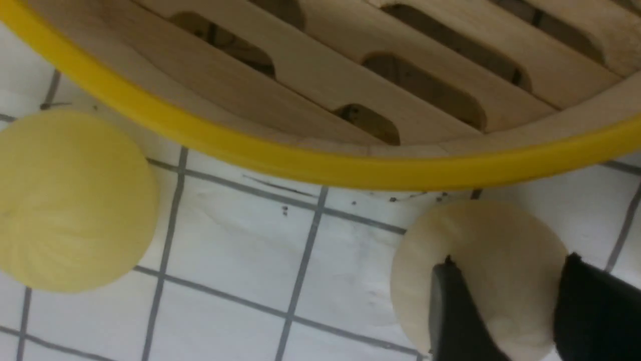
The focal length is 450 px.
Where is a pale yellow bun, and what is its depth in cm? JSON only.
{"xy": [70, 200], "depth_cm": 12.3}
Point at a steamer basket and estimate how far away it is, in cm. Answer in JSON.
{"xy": [300, 167], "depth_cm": 8.8}
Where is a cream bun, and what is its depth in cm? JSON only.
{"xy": [500, 241], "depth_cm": 11.9}
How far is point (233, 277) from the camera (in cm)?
15.9
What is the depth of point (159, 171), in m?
0.154
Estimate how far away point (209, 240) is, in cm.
15.8
